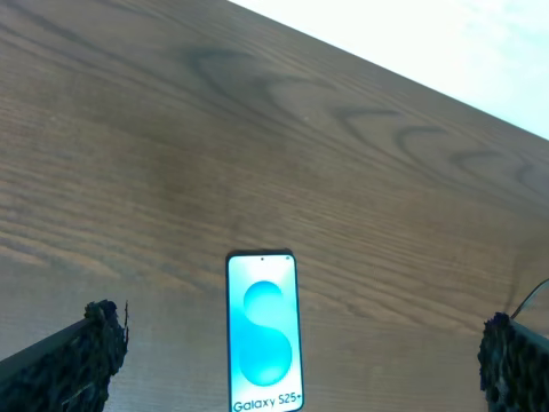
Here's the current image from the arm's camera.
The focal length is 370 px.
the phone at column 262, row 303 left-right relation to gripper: left
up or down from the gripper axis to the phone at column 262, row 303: down
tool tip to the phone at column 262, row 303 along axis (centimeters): 22.7
